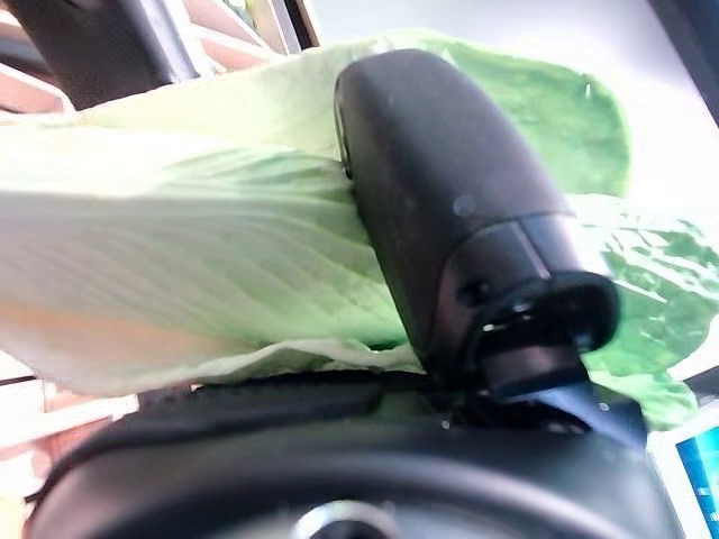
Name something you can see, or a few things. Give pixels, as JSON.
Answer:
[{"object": "leaves", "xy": [203, 259]}]

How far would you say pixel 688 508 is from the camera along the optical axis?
992mm
